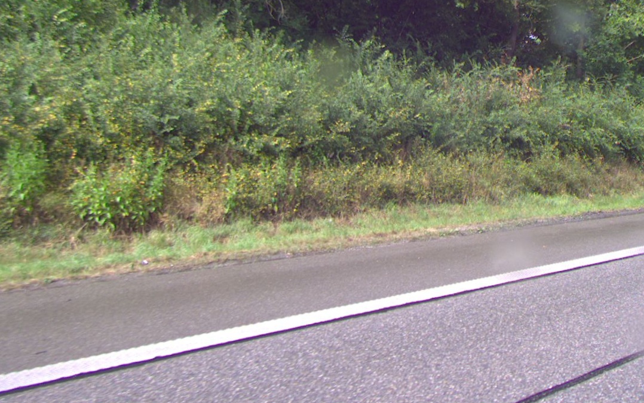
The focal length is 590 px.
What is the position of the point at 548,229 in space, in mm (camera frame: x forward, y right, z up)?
(11182, 4396, -531)

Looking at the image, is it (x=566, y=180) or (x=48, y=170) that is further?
(x=566, y=180)

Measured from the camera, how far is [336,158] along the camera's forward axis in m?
13.9

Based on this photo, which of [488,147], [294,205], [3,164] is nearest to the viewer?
[3,164]

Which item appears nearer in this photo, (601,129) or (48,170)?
(48,170)

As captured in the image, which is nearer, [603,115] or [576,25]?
[603,115]

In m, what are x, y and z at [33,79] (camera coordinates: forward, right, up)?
(11.82, -5.41, 2.24)

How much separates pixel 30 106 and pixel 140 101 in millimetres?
1900

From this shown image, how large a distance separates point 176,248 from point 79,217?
1.64 m

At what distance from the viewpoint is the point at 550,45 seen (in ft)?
80.6

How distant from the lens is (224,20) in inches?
687

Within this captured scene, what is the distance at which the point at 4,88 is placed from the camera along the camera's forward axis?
11.4 m

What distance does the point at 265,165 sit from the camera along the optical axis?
12354 mm

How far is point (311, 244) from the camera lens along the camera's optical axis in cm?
988

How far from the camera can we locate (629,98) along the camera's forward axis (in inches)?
812

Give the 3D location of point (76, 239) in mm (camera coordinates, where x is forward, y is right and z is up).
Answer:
(10128, -3881, -553)

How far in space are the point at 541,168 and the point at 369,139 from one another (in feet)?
20.7

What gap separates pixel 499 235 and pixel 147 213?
6.17 metres

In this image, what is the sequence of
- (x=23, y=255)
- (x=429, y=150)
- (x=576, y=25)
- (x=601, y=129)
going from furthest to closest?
(x=576, y=25) → (x=601, y=129) → (x=429, y=150) → (x=23, y=255)

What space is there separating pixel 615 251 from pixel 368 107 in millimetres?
7587

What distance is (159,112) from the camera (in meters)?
11.7

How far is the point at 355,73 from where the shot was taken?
1446cm

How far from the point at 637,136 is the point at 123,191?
19.1m
